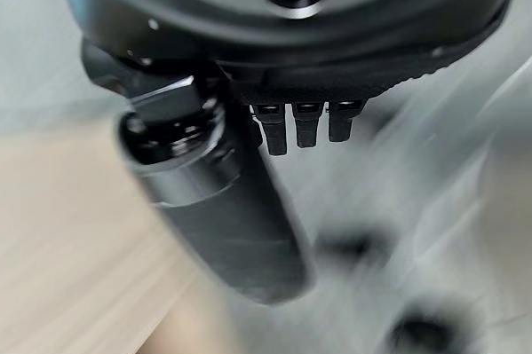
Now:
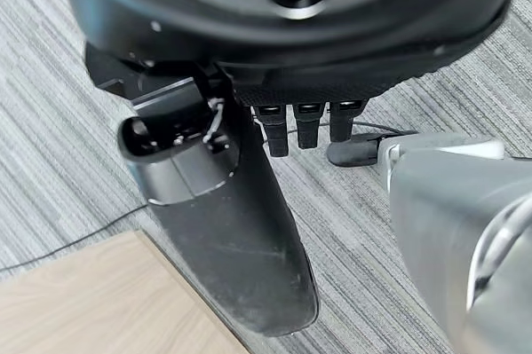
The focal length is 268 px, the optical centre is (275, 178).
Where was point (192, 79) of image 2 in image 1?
on the gripper
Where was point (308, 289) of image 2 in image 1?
on the gripper
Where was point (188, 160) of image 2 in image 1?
moved
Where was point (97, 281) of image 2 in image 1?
[13, 234]
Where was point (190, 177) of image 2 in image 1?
moved
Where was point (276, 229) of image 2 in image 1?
on the gripper
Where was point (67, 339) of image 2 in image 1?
out of view
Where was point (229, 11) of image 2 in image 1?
on the gripper
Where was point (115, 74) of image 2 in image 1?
on the gripper
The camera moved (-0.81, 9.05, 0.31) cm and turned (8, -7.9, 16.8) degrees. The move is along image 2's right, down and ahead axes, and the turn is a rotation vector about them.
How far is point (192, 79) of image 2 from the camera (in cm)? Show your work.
Same point in image 1: it moves with the camera, so can't triangulate
Depth by eye ≈ 5.4 cm
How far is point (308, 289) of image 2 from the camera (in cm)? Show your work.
Same point in image 1: it moves with the camera, so can't triangulate
Depth by eye ≈ 9.9 cm
